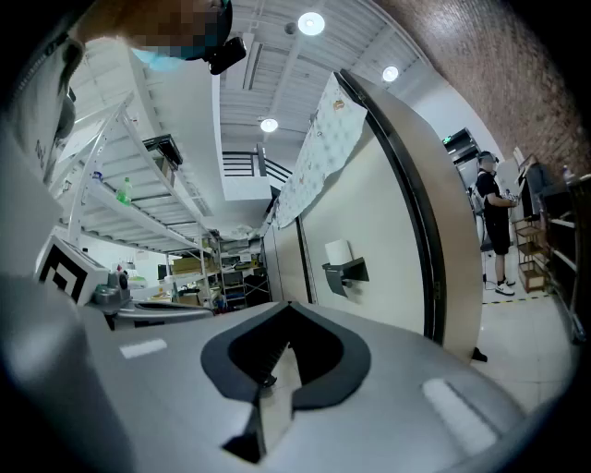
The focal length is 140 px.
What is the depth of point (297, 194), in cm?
106.5
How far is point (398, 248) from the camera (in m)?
0.337
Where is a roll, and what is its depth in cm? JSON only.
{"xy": [337, 253], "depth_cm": 53.4}
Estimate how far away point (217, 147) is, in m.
1.564
